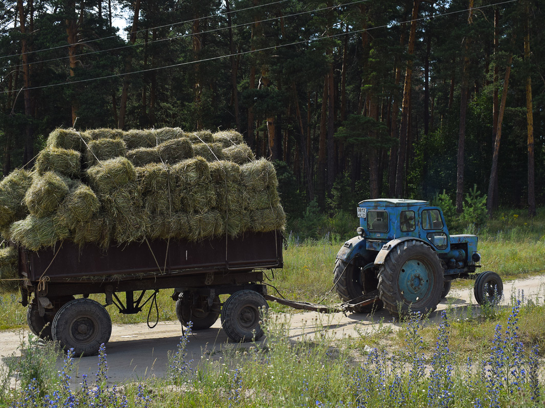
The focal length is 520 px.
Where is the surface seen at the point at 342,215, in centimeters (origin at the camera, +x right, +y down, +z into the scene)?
(397, 68, 2910)

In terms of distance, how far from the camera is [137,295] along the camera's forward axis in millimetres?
13716

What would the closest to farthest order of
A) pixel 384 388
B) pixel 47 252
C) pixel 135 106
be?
1. pixel 384 388
2. pixel 47 252
3. pixel 135 106

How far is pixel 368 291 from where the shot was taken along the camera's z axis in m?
12.0

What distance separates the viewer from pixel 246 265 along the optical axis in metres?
9.24

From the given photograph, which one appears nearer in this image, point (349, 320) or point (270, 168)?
point (270, 168)

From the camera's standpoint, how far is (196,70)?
30.5m

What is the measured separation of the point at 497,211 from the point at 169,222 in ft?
107

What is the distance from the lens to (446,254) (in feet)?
40.0

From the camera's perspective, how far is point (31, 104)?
105 feet

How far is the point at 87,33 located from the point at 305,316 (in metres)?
24.5

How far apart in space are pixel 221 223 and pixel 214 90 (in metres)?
30.6

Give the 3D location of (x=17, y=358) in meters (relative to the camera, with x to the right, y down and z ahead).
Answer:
(-3.23, 1.97, 6.57)

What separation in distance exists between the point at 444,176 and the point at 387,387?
4137cm

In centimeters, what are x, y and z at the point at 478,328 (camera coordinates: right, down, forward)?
(352, 212, 882)

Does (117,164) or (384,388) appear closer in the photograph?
(384,388)

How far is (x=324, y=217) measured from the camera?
28475 mm

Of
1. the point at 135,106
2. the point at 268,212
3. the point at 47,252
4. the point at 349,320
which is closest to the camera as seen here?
the point at 47,252

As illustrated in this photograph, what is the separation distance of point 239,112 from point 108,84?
1071cm

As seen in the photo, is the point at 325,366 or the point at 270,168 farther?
the point at 270,168

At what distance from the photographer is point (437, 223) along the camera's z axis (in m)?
11.8

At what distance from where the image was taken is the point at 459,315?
10.2 m

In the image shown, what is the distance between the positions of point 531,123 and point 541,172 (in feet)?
40.7
